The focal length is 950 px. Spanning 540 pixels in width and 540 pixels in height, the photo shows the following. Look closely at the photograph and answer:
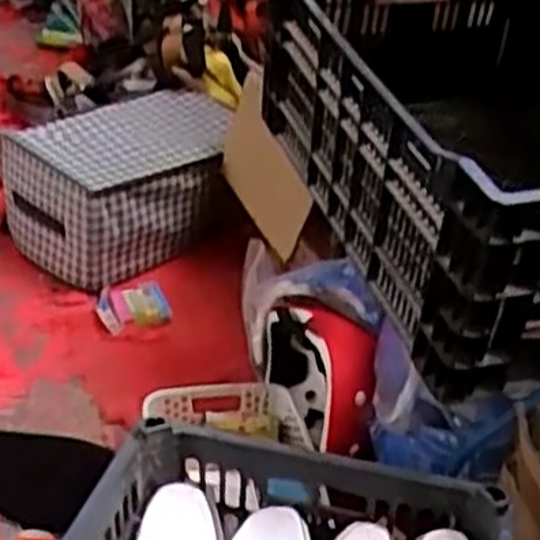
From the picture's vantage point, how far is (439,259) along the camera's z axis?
2.763ft

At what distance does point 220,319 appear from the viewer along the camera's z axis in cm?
146.7

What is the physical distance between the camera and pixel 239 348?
1.42 metres

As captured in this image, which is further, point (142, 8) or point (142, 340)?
point (142, 8)

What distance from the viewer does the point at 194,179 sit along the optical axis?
160.1cm

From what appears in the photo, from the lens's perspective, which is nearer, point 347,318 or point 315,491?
point 315,491

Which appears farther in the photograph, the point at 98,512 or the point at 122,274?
the point at 122,274

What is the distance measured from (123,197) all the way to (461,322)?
0.80 metres

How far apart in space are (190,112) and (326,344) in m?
0.80

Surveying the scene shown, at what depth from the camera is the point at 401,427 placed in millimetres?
1031

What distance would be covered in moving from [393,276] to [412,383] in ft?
0.38

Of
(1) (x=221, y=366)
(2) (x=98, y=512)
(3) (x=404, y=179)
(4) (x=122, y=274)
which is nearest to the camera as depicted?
(2) (x=98, y=512)

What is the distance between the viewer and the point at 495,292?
0.82m

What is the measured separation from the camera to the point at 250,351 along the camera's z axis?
1.38m

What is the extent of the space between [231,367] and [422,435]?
476 millimetres

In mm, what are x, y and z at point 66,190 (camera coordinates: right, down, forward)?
(-318, -122, 1532)

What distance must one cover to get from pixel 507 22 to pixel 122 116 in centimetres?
76.8

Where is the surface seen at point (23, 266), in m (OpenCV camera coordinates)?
(-0.418, -0.003, 1.649)

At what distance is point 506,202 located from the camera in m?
0.76

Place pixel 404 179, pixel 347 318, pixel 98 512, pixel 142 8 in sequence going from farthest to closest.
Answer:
pixel 142 8 → pixel 347 318 → pixel 404 179 → pixel 98 512

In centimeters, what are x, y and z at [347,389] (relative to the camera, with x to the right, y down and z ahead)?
(9.2, 14.2, 112.6)

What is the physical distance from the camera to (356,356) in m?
1.13

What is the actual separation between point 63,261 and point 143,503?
2.663ft
